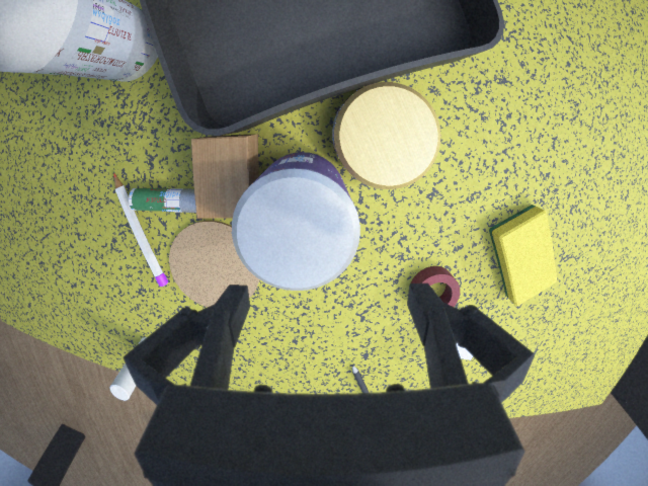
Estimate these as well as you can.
**Question:** Can you tell me which is farther away, point (367, 195) or the bottle located at (75, 38)?
**Answer:** Point (367, 195).

**Question:** Estimate the camera's range to the coaster located at (208, 262). No need to be exact.
**Answer:** 0.30 metres.

**Question:** What's the length of the vector from point (532, 427) to the pencil located at (139, 233)? No need to be exact.
**Answer:** 2.71 metres.

